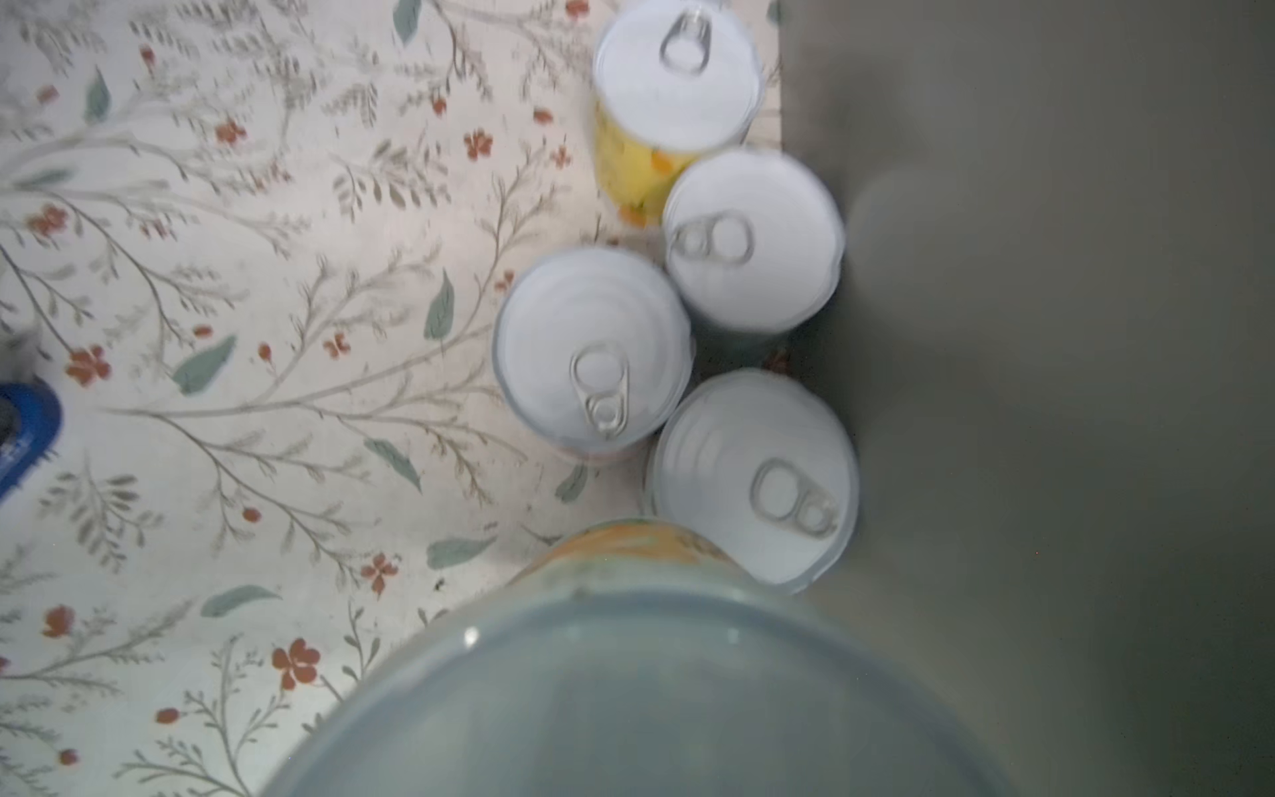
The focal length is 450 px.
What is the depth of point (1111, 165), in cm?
8.8
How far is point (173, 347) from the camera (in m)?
0.213
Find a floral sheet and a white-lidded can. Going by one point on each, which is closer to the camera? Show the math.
Floral sheet: at (289, 180), depth ≈ 23.3 cm
White-lidded can: at (591, 336), depth ≈ 16.7 cm
Compare the depths: 16.7 < 23.3
Answer: white-lidded can
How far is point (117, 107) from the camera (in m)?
0.233
